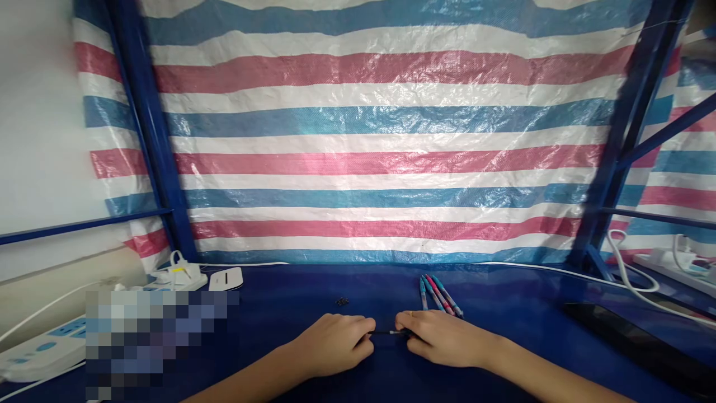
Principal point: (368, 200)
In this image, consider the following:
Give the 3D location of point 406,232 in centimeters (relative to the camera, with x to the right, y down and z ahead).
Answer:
(12.0, 13.5, 56.3)

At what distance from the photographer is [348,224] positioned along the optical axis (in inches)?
22.05

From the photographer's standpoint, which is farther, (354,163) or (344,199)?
(344,199)

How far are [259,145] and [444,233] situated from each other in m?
0.622

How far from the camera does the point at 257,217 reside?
0.558 m

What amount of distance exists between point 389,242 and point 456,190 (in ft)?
0.960

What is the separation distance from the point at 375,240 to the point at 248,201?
0.424 m

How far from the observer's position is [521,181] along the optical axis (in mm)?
477

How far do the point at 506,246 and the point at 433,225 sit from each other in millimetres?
239

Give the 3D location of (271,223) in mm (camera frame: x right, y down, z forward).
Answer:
(-305, 101, 567)

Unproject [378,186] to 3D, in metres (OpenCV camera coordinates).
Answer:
(0.030, -0.048, 0.507)

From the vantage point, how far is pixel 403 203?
1.741 feet

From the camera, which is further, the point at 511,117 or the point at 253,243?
the point at 253,243

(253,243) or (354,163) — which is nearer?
(354,163)

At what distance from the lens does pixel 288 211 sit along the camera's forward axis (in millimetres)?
550

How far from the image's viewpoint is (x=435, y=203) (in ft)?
1.770

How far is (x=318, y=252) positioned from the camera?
1.938 ft

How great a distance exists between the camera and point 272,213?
1.820 feet

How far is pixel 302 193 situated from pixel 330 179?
11.0cm

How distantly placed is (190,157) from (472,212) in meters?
0.830

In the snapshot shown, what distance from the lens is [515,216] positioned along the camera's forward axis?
0.500m
